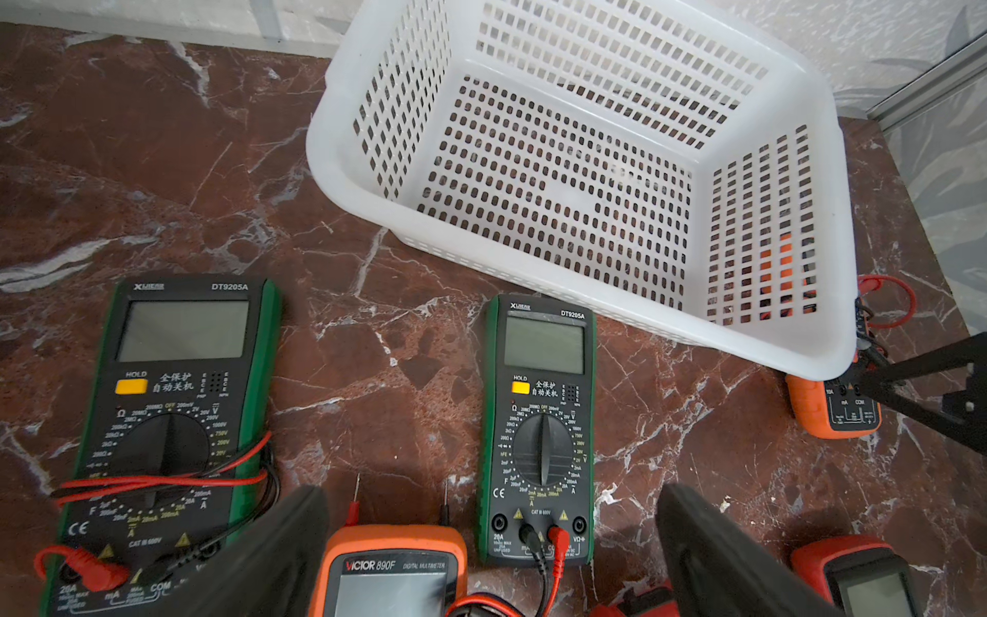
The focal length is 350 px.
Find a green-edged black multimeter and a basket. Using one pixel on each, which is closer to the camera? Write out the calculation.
Green-edged black multimeter: pixel (536, 464), depth ~ 23.5 cm
Basket: pixel (598, 148), depth ~ 35.2 cm
Depths: 23.5 < 35.2
Answer: green-edged black multimeter
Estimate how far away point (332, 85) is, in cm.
18.2
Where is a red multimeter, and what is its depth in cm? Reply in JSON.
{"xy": [851, 568], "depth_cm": 26.2}
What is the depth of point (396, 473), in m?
0.24
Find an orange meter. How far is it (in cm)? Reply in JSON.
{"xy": [392, 570], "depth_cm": 18.7}
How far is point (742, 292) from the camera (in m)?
0.29
